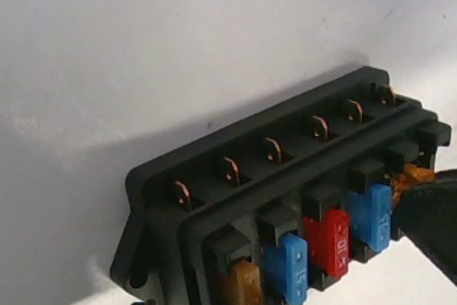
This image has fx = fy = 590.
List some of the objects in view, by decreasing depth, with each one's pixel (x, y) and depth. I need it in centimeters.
1. blue blade fuse: [370, 213]; 16.5 cm
2. red blade fuse: [328, 239]; 15.7 cm

